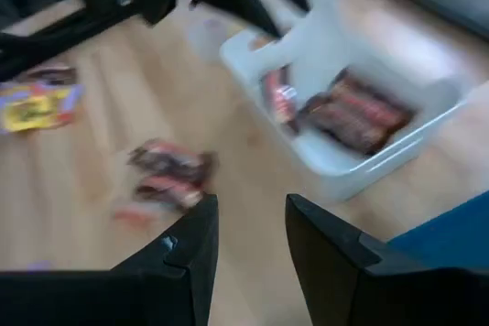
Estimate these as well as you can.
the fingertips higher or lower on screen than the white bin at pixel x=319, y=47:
Lower.
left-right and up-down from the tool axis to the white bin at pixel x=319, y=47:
Right by 97 millimetres; up by 57 millimetres.
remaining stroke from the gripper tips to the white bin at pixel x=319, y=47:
298 millimetres.
